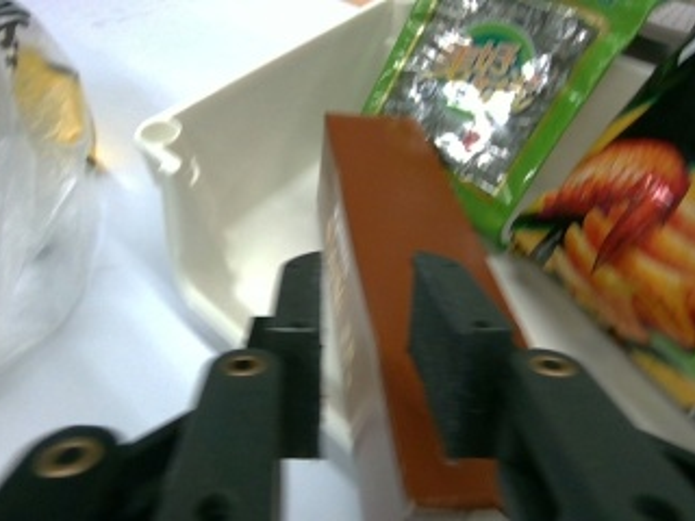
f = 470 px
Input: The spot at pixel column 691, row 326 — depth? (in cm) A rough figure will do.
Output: Around 17 cm
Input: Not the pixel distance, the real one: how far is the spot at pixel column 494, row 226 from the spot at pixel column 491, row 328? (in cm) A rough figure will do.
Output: Around 18 cm
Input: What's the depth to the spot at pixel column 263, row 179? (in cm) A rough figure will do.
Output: Around 26 cm
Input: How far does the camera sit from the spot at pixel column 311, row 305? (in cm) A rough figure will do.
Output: Around 8 cm
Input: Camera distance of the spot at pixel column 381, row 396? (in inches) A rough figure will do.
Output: Around 4 in
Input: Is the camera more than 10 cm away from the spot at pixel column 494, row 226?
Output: Yes
